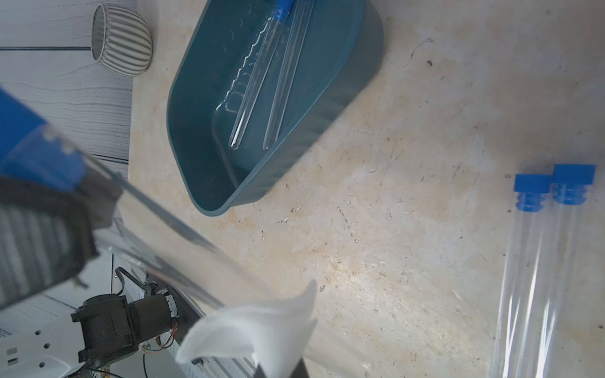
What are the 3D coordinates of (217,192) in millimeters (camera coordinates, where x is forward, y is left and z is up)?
(301, 99, -4)

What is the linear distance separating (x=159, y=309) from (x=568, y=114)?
0.49m

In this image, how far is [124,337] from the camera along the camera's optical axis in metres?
0.35

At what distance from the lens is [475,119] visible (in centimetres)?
18.8

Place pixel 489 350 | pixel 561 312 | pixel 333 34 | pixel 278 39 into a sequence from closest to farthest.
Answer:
pixel 561 312 < pixel 489 350 < pixel 333 34 < pixel 278 39

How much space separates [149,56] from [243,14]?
0.28 meters

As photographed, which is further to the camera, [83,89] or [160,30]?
[83,89]

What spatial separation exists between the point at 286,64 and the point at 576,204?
9.24 inches

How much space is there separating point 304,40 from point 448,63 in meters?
0.13

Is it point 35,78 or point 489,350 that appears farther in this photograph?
point 35,78

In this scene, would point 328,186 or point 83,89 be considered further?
point 83,89

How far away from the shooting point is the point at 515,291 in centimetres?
17.7

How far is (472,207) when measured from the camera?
190 millimetres

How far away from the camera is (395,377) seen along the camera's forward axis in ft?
0.73

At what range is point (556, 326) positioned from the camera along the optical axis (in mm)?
167

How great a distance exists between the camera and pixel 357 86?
21.4 centimetres

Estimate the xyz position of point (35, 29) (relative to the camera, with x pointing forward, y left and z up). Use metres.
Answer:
(0.422, 0.448, 0.250)

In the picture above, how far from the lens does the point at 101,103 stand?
0.51 m

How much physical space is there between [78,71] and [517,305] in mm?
682

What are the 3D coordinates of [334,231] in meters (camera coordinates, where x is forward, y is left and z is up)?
(0.255, -0.029, -0.038)

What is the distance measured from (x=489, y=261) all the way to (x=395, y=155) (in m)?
0.09

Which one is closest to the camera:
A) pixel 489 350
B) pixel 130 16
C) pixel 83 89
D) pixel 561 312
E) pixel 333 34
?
pixel 561 312

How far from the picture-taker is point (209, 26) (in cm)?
26.0
